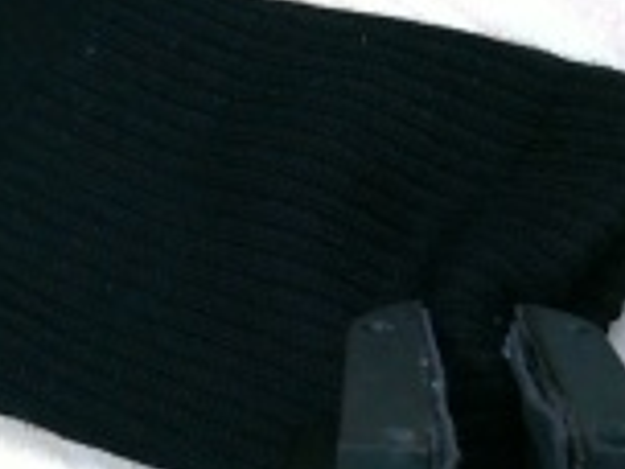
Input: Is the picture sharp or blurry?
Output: It is rather blurry and low in detail, with the dark areas looking nearly black.
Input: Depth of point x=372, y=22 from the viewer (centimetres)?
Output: About 13 centimeters
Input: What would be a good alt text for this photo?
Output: A close-up of dark ribbed knit fabric on a pale surface, with two gripper fingers at the lower right.
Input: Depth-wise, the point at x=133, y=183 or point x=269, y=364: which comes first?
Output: Point x=269, y=364
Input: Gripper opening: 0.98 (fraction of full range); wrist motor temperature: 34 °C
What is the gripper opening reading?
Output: 0.98 of full range
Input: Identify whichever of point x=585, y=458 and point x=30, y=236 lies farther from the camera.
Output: Point x=30, y=236
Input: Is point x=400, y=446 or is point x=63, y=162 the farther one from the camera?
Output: Point x=63, y=162
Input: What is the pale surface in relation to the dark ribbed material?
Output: The pale surface is underneath the dark ribbed material.
